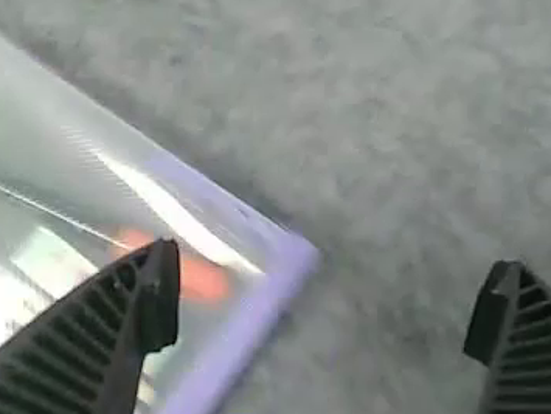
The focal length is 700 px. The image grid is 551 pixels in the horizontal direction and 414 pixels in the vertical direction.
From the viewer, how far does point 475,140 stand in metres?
0.292

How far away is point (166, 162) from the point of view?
10.33 inches

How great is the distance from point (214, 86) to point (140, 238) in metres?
0.069

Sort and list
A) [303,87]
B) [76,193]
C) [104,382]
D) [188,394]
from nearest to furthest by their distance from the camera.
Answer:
[104,382] < [188,394] < [76,193] < [303,87]

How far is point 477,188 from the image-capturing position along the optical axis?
28.5 centimetres

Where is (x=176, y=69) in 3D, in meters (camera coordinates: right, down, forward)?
(-0.040, -0.055, 0.274)

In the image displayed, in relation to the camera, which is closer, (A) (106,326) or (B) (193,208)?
(A) (106,326)

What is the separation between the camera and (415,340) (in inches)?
10.37

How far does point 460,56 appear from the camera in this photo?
30.1cm

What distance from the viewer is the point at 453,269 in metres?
0.274

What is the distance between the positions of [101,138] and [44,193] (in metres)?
0.029

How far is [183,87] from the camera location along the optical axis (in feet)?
0.896

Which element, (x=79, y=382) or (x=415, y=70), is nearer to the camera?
(x=79, y=382)

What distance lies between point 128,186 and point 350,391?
0.108 meters

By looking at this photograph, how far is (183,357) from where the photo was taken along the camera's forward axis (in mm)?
236

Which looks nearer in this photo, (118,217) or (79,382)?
(79,382)

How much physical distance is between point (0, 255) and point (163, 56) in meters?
0.098

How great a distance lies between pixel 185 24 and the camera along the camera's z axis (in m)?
0.281

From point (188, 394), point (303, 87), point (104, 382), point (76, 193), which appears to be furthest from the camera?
point (303, 87)

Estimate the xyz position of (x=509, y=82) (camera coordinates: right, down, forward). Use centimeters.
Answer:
(10.0, -5.3, 30.3)

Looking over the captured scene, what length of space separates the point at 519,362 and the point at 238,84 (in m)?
0.198

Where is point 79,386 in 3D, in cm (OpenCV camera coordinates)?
(-2.6, 2.4, 9.4)

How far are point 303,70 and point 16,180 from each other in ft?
0.396
